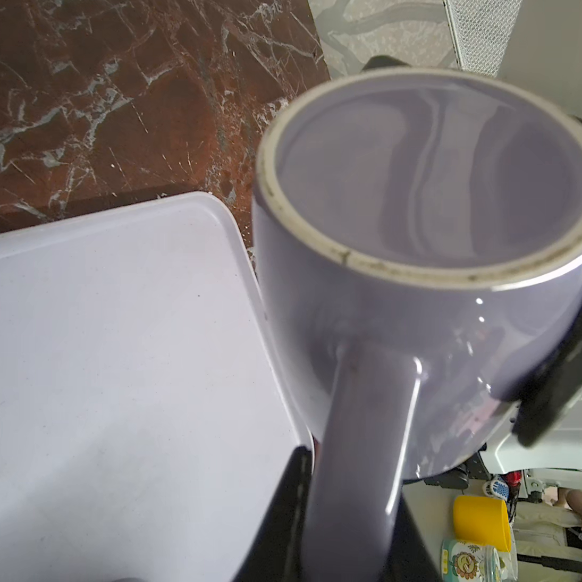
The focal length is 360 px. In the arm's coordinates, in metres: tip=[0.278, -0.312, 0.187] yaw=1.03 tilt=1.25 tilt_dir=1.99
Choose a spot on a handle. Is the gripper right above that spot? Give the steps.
Handle: pixel (357, 470)
Where the gripper would land: (23, 458)
Gap right in the image ≈ -0.029 m (as if seen from straight overhead; perspective puts the point's pixel right of the landing spot)
Gap up in the image ≈ 0.002 m
Image right, in the arm's axes = (cos(yaw), sin(yaw)) = (cos(1.03), sin(1.03)) = (0.515, 0.857)
Image up, in the arm's axes = (-sin(yaw), cos(yaw)) = (-0.857, 0.515)
Move = gap right × image right + gap up × image up = -0.029 × (0.515, 0.857) + 0.002 × (-0.857, 0.515) = (-0.017, -0.024) m
Goal = tip + move = (0.278, -0.312) + (-0.017, -0.024) = (0.261, -0.336) m
Length of the move = √((-0.017)² + (-0.024)²) = 0.029 m
Lined up (within 0.02 m)? 0.029 ≥ 0.02, so no
